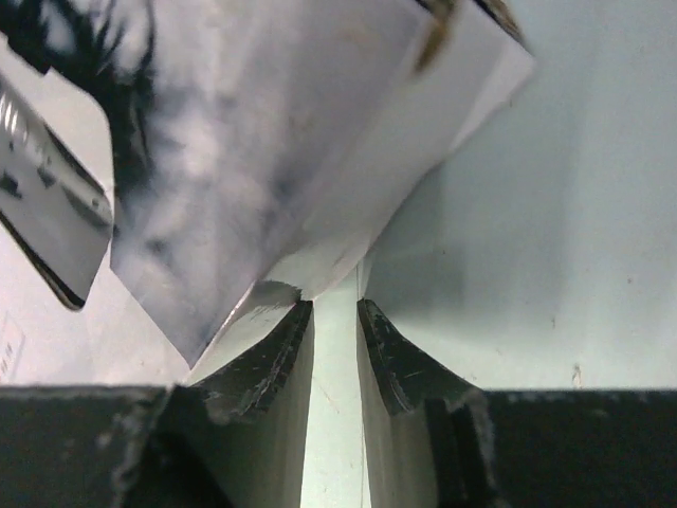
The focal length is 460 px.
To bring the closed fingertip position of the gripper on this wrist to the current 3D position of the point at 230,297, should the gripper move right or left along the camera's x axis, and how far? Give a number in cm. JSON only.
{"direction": "left", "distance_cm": 2.2}

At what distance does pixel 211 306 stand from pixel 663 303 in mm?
107

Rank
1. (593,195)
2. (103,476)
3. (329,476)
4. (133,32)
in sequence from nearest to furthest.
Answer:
(103,476) → (133,32) → (593,195) → (329,476)

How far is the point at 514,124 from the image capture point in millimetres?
115

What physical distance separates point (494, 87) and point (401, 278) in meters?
0.061

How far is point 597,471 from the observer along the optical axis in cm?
3.1

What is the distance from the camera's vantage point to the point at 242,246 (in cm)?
9.6

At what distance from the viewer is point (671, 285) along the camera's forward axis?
107 millimetres

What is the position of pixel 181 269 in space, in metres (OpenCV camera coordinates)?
(-0.035, 0.003, 0.101)

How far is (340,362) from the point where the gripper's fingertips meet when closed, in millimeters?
25

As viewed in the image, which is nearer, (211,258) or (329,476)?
(211,258)

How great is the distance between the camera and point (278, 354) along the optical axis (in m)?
0.096

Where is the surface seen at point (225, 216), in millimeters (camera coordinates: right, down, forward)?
(-23, -8, 94)

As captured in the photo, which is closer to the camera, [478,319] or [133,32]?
[133,32]

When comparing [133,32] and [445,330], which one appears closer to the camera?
[133,32]

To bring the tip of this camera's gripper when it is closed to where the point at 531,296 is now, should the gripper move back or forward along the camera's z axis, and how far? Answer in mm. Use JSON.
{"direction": "back", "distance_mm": 26}

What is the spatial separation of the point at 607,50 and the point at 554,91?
0.013 meters

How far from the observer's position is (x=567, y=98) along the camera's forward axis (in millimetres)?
108

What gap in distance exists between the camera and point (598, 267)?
0.373 ft

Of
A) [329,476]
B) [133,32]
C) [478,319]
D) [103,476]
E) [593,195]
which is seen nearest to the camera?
[103,476]

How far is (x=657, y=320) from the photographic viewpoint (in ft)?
0.360

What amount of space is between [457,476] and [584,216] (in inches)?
3.64

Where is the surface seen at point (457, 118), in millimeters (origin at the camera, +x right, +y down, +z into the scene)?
(29, -33, 111)

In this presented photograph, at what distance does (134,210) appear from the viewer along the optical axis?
0.101m

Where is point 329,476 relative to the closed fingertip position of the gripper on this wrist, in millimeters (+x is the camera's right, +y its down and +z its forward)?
(-2, 71, 30)

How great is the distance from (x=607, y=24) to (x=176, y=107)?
0.311 feet
